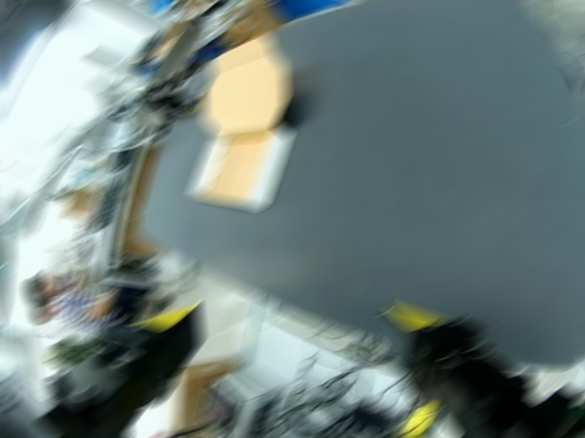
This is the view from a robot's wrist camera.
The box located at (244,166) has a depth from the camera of 0.484 metres.
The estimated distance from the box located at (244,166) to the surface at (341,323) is 0.343 metres.
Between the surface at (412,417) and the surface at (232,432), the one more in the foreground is the surface at (412,417).
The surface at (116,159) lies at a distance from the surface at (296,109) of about 1.369 metres.
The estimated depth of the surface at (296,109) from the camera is 0.443 metres.
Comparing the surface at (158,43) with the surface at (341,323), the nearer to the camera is the surface at (341,323).
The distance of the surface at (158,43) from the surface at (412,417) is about 4.441 metres.
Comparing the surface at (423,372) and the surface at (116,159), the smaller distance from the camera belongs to the surface at (423,372).
